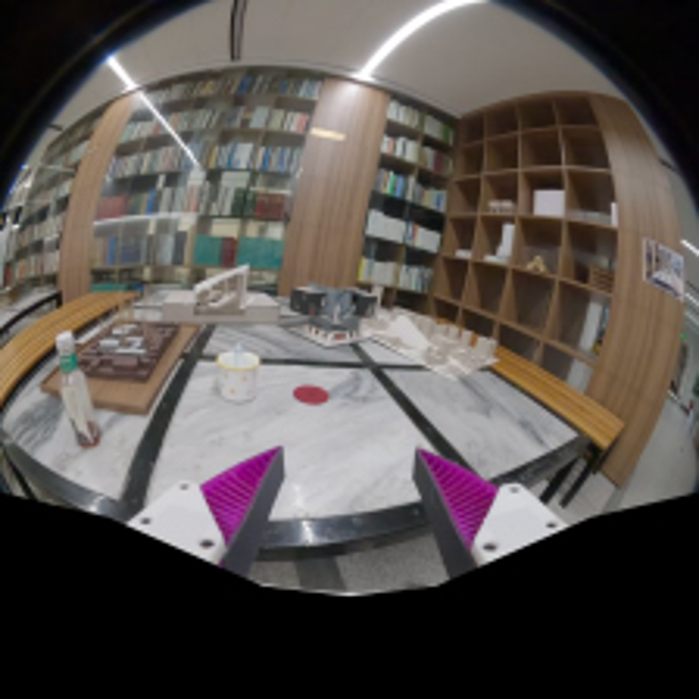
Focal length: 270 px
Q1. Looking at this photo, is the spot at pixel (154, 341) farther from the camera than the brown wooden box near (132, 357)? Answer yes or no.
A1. yes

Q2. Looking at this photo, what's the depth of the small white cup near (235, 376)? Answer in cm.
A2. 54.2

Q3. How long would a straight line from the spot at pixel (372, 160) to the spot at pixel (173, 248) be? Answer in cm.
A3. 216.6

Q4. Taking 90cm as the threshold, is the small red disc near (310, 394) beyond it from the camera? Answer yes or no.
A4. no

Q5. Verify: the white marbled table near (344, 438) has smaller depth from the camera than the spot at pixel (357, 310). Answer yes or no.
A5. yes

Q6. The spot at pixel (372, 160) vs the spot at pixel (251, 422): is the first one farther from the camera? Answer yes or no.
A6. yes

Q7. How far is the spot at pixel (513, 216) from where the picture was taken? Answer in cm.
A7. 190.4

